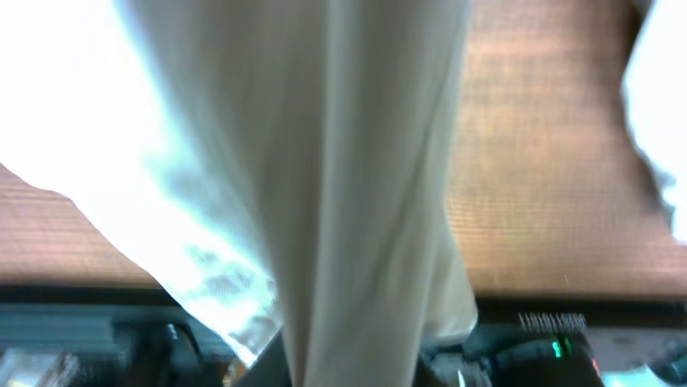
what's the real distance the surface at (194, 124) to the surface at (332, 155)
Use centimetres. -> Roughly 5.9 centimetres
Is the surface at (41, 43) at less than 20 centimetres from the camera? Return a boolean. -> True
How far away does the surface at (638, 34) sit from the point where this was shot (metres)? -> Roughly 0.126 metres
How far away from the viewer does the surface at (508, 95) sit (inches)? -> Roughly 5.5 inches
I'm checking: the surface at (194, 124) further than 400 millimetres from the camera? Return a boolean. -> False
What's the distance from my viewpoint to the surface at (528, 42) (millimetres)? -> Roughly 127 millimetres
